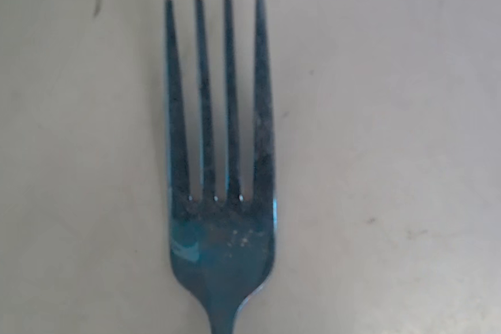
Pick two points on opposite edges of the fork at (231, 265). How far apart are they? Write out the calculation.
Physical size ≈ 2.2 cm
Endpoints: (171, 268), (272, 264)
Size in pixels = √((272 - 171)² + (268 - 264)²) = 101 px
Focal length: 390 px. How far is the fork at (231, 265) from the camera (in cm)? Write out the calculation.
Depth = focal length · physical size / size in pixels = 390 · 2.2 / 101 = 8.5 cm
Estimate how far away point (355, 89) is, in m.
0.07
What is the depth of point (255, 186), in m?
0.08
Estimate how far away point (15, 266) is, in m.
0.09
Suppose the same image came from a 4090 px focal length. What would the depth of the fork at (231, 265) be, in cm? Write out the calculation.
Depth = focal length · physical size / size in pixels = 4090 · 2.2 / 101 = 89.1 cm
